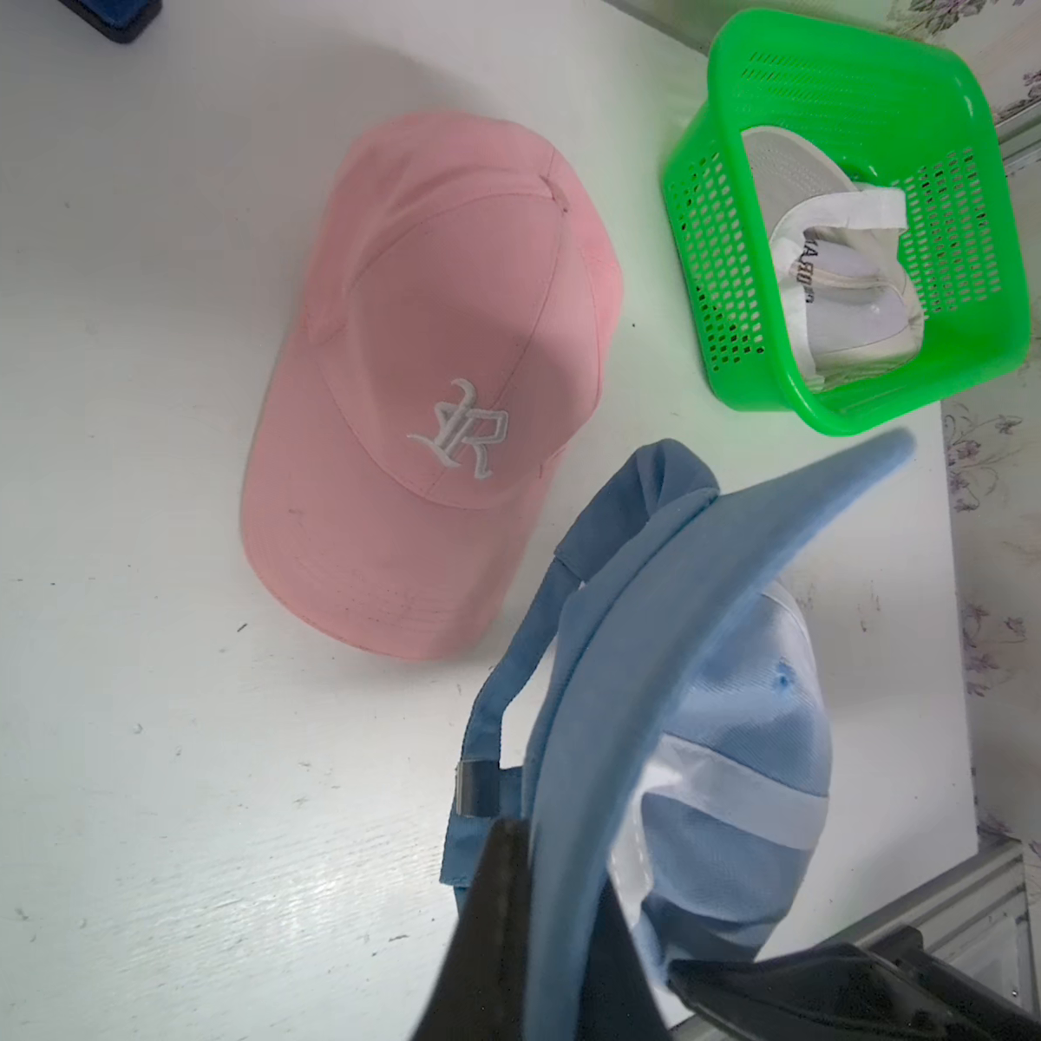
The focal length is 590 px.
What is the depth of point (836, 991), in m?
0.175
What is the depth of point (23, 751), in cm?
24.8
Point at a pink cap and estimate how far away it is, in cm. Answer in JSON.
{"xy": [444, 360], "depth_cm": 25.9}
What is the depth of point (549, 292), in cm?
26.5
